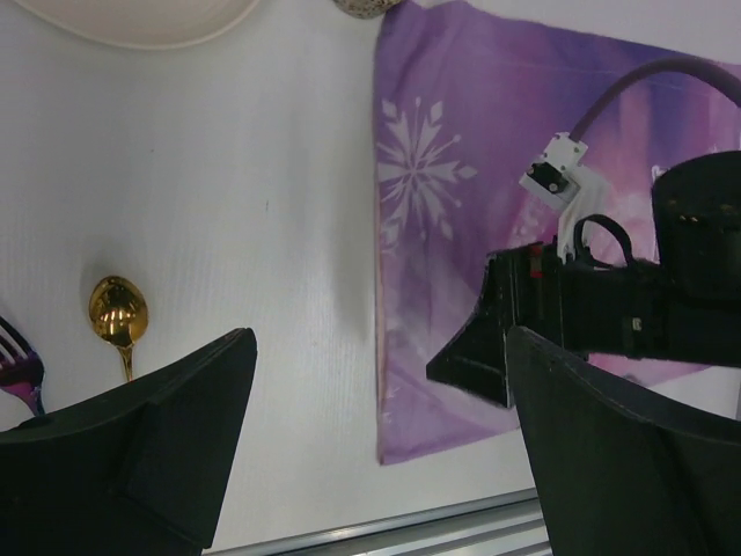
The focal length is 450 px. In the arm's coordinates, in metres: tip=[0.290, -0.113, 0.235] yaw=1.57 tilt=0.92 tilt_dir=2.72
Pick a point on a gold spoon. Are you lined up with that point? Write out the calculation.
Gold spoon: at (119, 313)
Spot straight below the gripper: (247, 289)
Error right in the picture ≈ -0.085 m
Error up in the picture ≈ -0.012 m
Picture right, in the arm's axes = (cos(yaw), sin(yaw)) = (cos(1.57), sin(1.57)) = (0.001, 1.000)
Picture up, in the arm's axes = (-sin(yaw), cos(yaw)) = (-1.000, 0.001)
Move = error right · picture right + error up · picture up = -0.085 · (0.001, 1.000) + (-0.012) · (-1.000, 0.001) = (0.012, -0.085) m
New position = tip + move = (0.290, -0.113) + (0.012, -0.085) = (0.302, -0.198) m
Length of the move = √(0.012² + (-0.085)²) = 0.086 m
Lined up (within 0.02 m)? 0.086 ≥ 0.02, so no
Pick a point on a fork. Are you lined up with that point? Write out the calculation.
Fork: at (21, 367)
Spot straight below the gripper: (247, 289)
Error right in the picture ≈ -0.142 m
Error up in the picture ≈ -0.045 m
Picture right, in the arm's axes = (cos(yaw), sin(yaw)) = (cos(1.57), sin(1.57)) = (0.001, 1.000)
Picture up, in the arm's axes = (-sin(yaw), cos(yaw)) = (-1.000, 0.001)
Move = error right · picture right + error up · picture up = -0.142 · (0.001, 1.000) + (-0.045) · (-1.000, 0.001) = (0.045, -0.142) m
New position = tip + move = (0.290, -0.113) + (0.045, -0.142) = (0.335, -0.255) m
Length of the move = √(0.045² + (-0.142)²) = 0.149 m
Lined up (within 0.02 m)? 0.149 ≥ 0.02, so no
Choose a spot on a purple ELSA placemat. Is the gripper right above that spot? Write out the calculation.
Purple ELSA placemat: at (477, 87)
Spot straight below the gripper: (247, 289)
Error right in the picture ≈ 0.213 m
Error up in the picture ≈ 0.180 m
Picture right, in the arm's axes = (cos(yaw), sin(yaw)) = (cos(1.57), sin(1.57)) = (0.001, 1.000)
Picture up, in the arm's axes = (-sin(yaw), cos(yaw)) = (-1.000, 0.001)
Move = error right · picture right + error up · picture up = 0.213 · (0.001, 1.000) + 0.180 · (-1.000, 0.001) = (-0.180, 0.213) m
New position = tip + move = (0.290, -0.113) + (-0.180, 0.213) = (0.110, 0.100) m
Length of the move = √((-0.180)² + 0.213²) = 0.279 m
Lined up (within 0.02 m)? 0.279 ≥ 0.02, so no
